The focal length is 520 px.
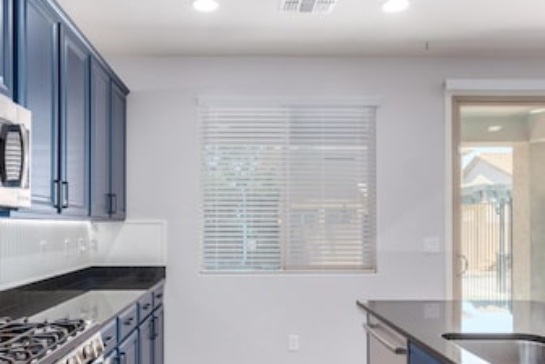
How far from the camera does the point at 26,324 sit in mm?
1948

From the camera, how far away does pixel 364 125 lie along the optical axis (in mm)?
4381

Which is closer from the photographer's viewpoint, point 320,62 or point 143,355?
point 143,355

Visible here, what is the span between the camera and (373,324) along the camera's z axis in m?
2.68

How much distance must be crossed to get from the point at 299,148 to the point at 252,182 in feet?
1.55

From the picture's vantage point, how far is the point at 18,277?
111 inches

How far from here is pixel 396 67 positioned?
4.43 meters

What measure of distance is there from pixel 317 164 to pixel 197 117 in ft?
3.45

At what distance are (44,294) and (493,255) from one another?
138 inches

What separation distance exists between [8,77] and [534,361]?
7.66 feet

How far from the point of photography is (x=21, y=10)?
84.6 inches

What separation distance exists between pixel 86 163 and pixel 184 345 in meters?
1.82

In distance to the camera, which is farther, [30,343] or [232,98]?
[232,98]

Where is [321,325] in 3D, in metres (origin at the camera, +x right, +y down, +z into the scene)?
(0.40, 1.18, 4.20)

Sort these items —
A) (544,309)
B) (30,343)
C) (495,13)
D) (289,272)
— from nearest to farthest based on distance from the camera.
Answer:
1. (30,343)
2. (544,309)
3. (495,13)
4. (289,272)

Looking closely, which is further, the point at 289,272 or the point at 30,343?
the point at 289,272

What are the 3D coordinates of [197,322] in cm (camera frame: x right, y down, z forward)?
(-62, 114, 412)

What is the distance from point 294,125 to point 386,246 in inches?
48.7

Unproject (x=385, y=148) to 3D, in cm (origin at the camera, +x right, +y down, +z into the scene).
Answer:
(91, -26, 436)

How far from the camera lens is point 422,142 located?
4.38 meters

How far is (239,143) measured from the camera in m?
4.28

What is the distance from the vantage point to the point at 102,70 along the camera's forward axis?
137 inches

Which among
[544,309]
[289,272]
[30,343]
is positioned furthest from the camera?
[289,272]
